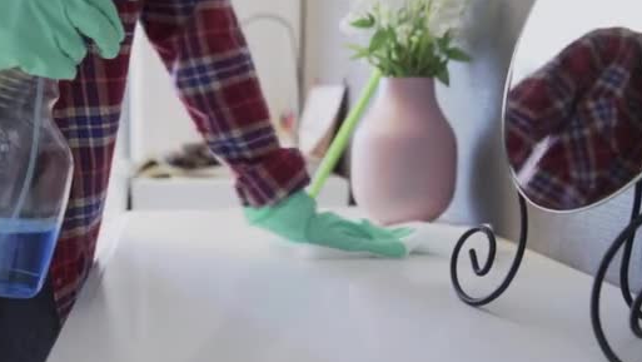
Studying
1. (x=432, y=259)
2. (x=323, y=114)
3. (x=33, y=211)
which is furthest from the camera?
(x=323, y=114)

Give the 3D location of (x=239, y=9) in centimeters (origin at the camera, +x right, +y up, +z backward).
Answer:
(-24, 50, -216)

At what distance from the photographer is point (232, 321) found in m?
0.56

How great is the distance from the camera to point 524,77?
2.17 ft

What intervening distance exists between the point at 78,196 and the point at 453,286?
1.18 feet

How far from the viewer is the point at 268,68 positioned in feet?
7.22

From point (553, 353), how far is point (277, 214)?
0.44 m

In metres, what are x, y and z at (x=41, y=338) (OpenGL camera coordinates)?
(-0.27, -0.15, -0.70)

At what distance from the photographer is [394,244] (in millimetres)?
844

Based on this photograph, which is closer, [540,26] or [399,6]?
[540,26]

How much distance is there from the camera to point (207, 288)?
67cm

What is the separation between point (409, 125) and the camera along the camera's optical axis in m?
1.01

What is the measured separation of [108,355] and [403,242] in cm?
45

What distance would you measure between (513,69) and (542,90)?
0.21 ft

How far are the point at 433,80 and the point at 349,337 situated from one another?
1.94 ft

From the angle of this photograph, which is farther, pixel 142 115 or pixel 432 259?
pixel 142 115

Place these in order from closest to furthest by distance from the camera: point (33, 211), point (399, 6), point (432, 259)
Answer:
point (33, 211)
point (432, 259)
point (399, 6)

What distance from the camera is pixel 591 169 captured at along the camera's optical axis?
0.56 metres

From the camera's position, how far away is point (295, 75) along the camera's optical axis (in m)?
2.21

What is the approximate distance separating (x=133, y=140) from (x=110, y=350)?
169 centimetres

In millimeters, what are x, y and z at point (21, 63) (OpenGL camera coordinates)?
(-225, 88, -557)

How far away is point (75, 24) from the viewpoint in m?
0.58
